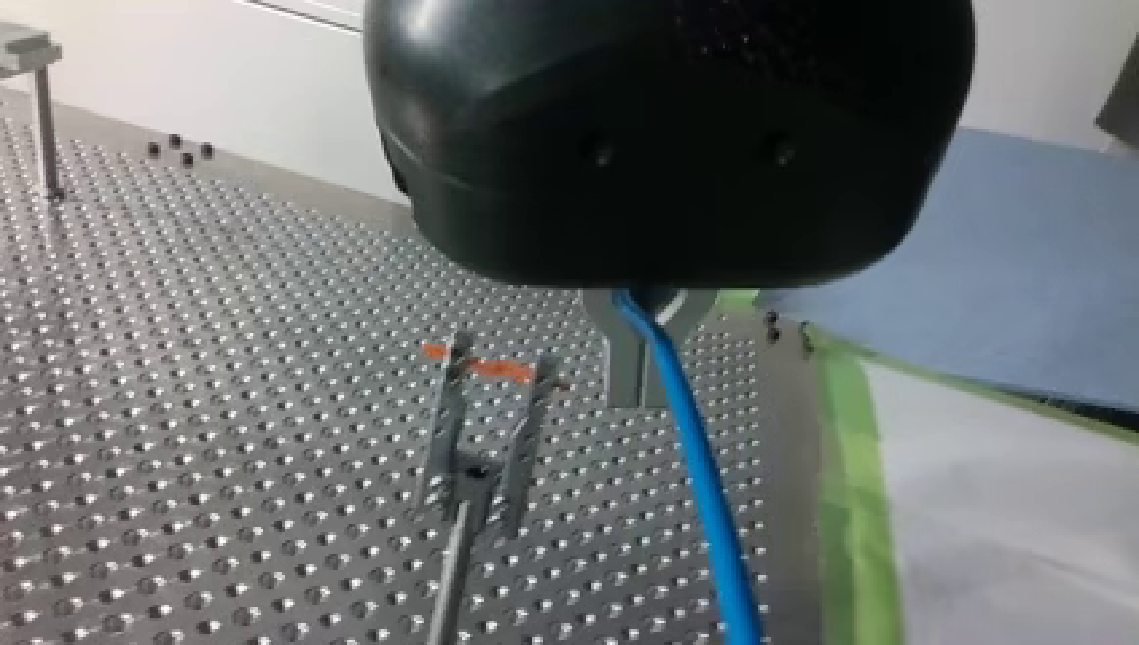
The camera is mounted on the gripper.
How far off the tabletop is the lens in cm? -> approximately 27.6 cm
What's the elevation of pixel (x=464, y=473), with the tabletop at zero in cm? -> approximately 12.2 cm
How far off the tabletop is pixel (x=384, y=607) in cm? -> approximately 0.0 cm
